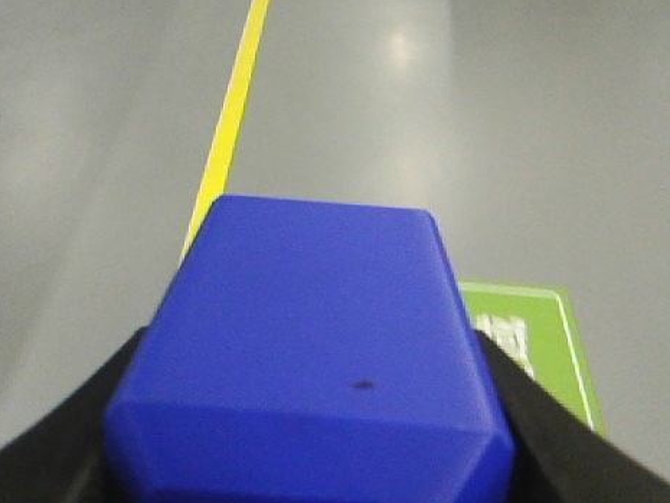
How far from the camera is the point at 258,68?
2.052 metres

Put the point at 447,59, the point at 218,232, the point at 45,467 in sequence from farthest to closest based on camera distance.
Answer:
the point at 447,59
the point at 218,232
the point at 45,467

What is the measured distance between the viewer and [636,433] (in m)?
1.297

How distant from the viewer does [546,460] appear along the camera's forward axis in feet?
0.270

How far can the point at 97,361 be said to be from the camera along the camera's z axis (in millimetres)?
1305

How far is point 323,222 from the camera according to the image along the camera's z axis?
13.3 cm

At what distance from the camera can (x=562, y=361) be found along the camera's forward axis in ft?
4.576

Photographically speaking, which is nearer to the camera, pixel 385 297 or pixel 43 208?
pixel 385 297

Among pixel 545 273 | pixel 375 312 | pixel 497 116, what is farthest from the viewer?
pixel 497 116

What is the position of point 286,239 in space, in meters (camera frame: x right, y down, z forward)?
(-0.009, -0.002, 0.125)

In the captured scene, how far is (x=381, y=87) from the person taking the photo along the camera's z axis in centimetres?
202.4

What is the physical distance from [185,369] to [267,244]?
37mm

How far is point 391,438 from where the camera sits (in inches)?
3.24

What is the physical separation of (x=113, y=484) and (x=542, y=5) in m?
2.654

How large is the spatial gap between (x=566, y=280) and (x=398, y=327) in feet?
4.992

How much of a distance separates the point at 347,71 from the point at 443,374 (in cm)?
205.6

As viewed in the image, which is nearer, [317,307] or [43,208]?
[317,307]

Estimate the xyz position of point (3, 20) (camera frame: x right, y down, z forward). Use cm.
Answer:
(-101.9, -71.0, 213.5)

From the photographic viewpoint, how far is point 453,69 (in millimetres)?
2123

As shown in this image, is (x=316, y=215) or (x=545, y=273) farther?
(x=545, y=273)

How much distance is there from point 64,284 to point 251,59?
95.9cm

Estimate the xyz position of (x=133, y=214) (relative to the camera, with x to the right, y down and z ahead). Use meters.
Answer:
(-0.453, -0.084, 1.585)
